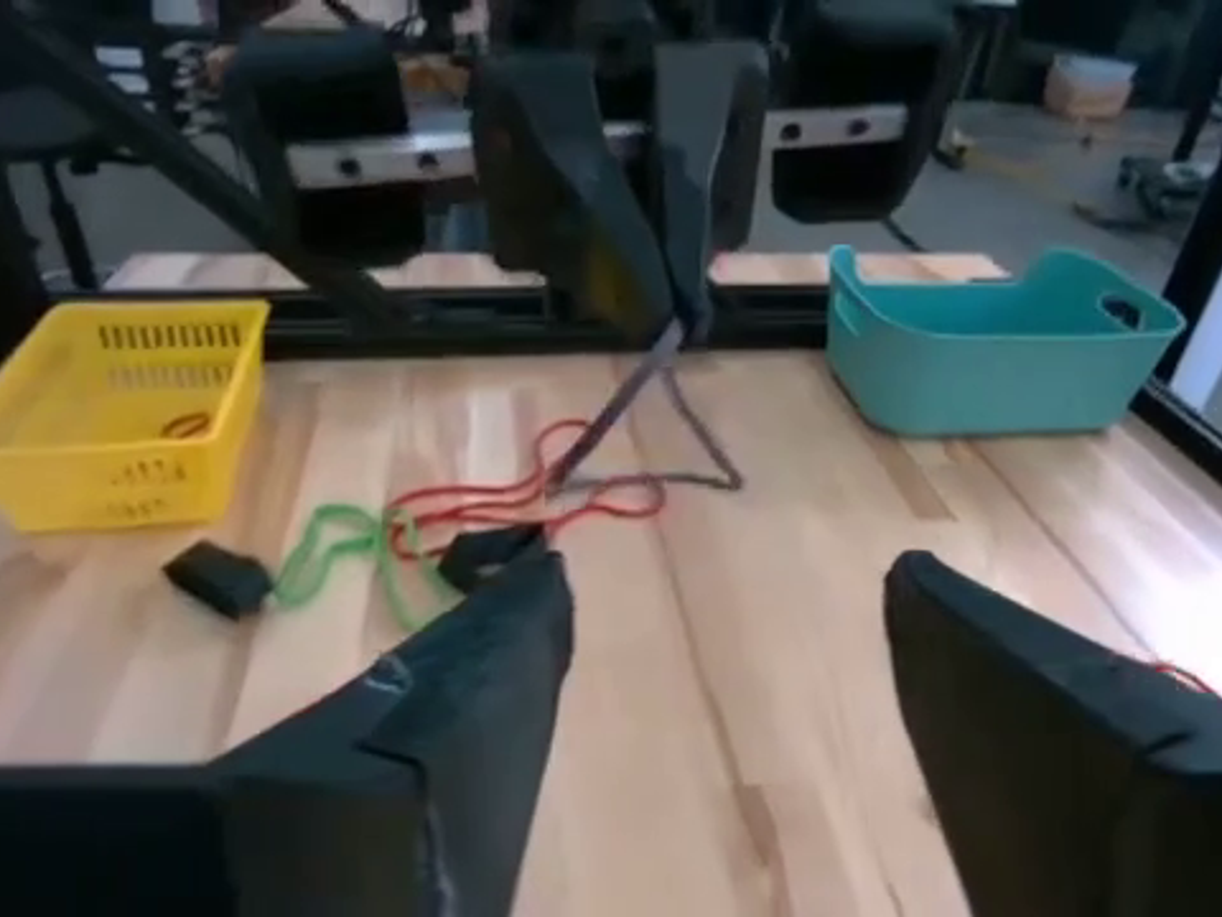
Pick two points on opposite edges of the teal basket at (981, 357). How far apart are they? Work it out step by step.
Physical size ≈ 20.2 cm
Edge pixels: (828, 340), (1167, 344)
Size in pixels = √((1167 - 828)² + (344 - 340)²) = 339 px
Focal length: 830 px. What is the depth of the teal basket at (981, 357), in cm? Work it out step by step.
Distance = focal length · physical size / size in pixels = 830 · 20.2 / 339 = 49.5 cm
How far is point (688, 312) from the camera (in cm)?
17.5
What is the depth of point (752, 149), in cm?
21.8
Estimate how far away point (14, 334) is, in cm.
49.4
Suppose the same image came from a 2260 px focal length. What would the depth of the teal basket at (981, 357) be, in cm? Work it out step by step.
Distance = focal length · physical size / size in pixels = 2260 · 20.2 / 339 = 134.7 cm
